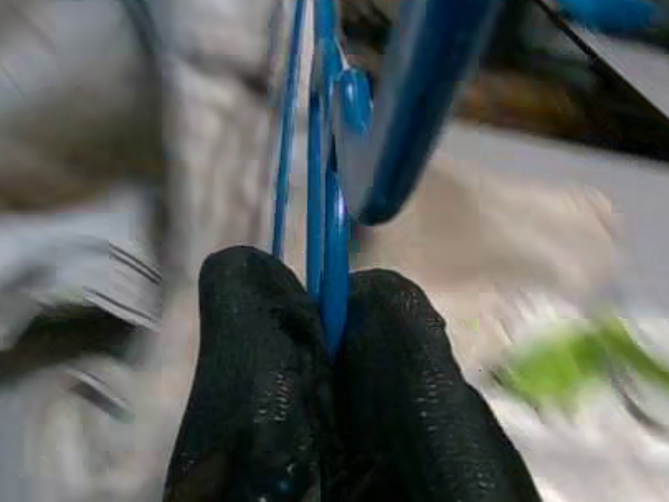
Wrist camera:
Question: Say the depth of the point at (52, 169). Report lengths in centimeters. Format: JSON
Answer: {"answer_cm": 25.1}

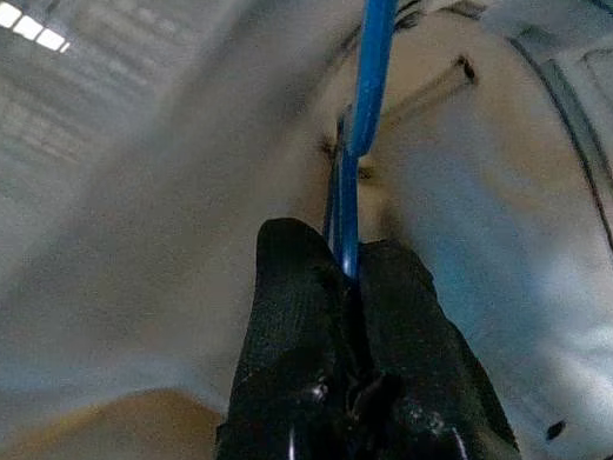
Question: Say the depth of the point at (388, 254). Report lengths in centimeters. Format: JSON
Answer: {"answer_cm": 8.1}

